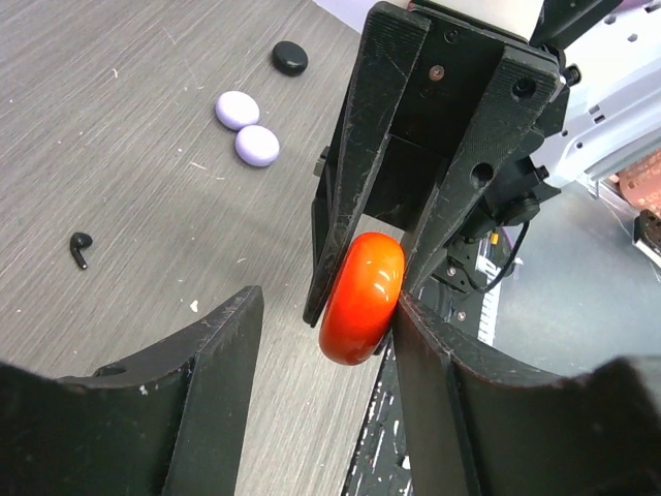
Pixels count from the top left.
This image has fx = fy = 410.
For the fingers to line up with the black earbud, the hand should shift 21.0cm left.
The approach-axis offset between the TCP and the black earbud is 13.9cm.
